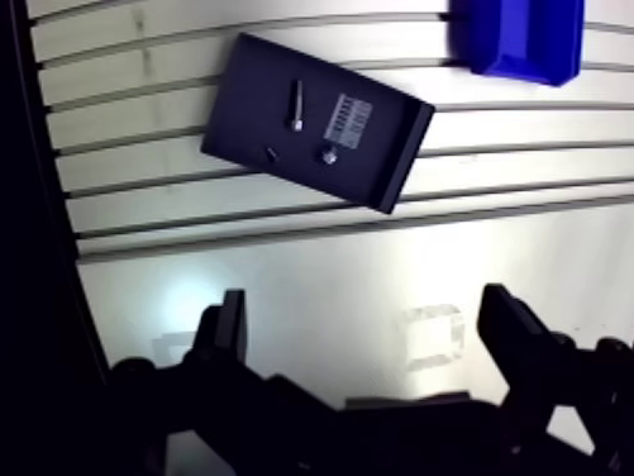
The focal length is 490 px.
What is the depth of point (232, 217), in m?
0.54
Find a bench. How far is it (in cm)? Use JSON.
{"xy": [315, 272], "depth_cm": 55.2}
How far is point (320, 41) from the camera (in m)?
0.46
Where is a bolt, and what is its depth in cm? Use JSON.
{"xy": [298, 105], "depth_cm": 47.0}
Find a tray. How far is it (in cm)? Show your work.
Location: (252, 90)
Edges: (217, 90), (416, 158)
Span in pixels = √((416 − 217)² + (158 − 90)²) = 210 px
Actual span ≈ 21.2 cm
Depth = focal length × actual span / span in pixels = 490 × 21.2 / 210 = 49.5 cm
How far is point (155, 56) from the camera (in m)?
0.46
